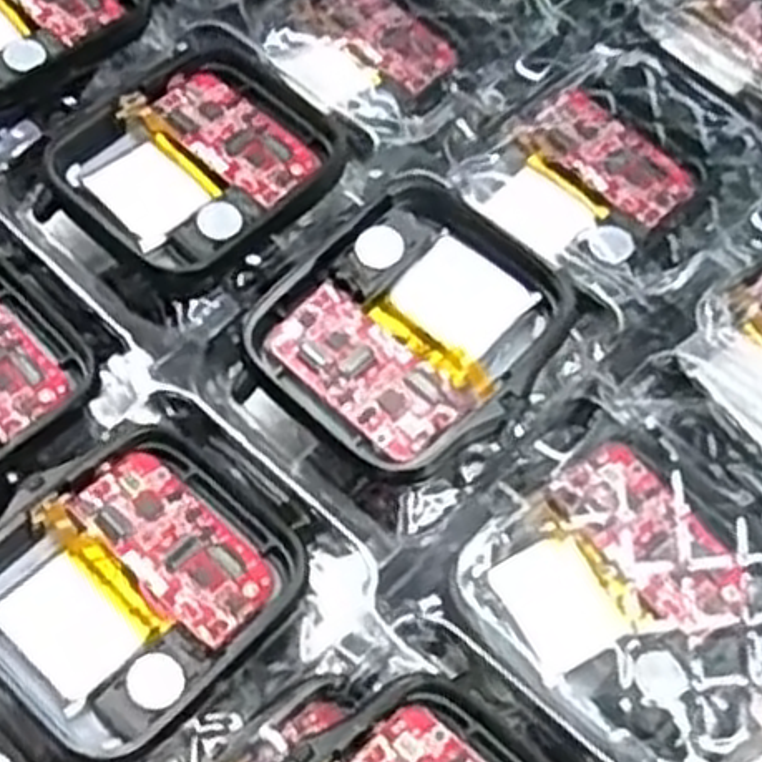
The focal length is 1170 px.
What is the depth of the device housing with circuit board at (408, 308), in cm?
17.8
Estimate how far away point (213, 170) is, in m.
0.193
